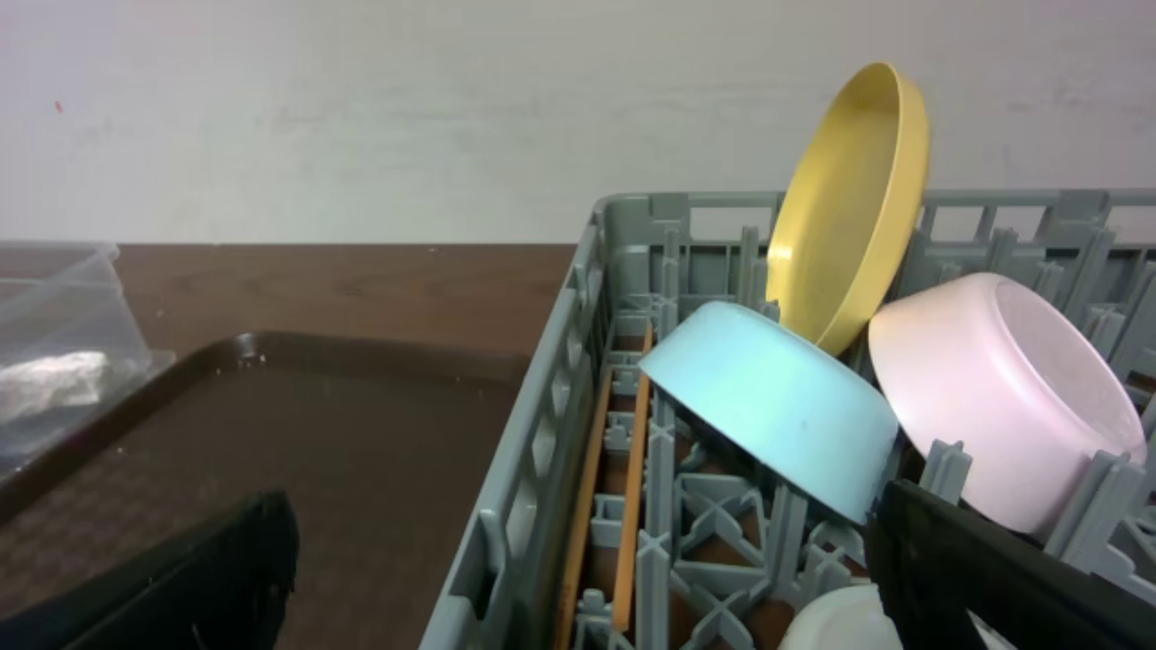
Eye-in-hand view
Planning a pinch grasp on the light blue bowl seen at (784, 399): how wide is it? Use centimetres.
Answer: 5 centimetres
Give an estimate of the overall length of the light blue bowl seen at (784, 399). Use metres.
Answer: 0.10 metres
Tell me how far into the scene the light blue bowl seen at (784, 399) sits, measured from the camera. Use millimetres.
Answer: 220 millimetres
